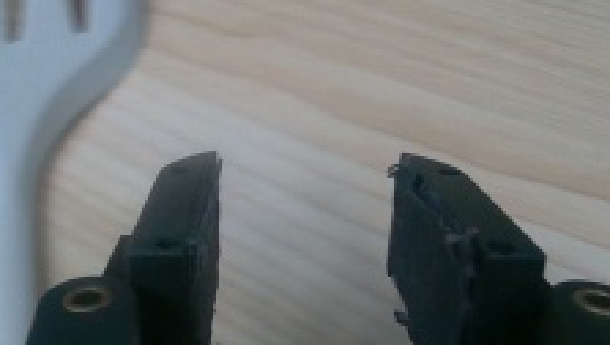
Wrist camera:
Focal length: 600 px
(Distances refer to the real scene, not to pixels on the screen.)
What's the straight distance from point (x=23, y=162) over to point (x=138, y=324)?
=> Estimated: 0.111 meters.
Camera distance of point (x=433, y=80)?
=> Looks like 0.179 meters.
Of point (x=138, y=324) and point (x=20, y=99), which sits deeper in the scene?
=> Point (x=20, y=99) is the more distant one.
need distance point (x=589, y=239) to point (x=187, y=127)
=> Looks like 0.109 meters.
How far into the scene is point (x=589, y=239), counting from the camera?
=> The camera is 0.151 meters from point (x=589, y=239).
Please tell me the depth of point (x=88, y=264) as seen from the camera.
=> The camera is 0.148 meters from point (x=88, y=264).
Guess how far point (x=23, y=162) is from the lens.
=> I'd estimate 0.159 meters.
